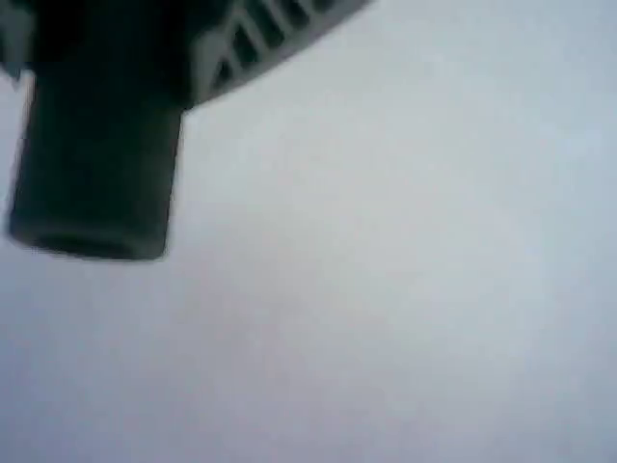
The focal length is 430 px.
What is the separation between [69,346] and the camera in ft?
0.628

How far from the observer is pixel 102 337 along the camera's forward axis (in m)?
0.189

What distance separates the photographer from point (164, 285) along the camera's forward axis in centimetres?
17.6

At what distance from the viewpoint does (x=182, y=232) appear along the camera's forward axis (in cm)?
16.4

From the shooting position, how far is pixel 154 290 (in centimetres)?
17.7

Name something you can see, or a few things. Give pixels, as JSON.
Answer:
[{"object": "sleeve", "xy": [95, 144]}]

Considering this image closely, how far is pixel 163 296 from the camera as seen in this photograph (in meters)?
0.178
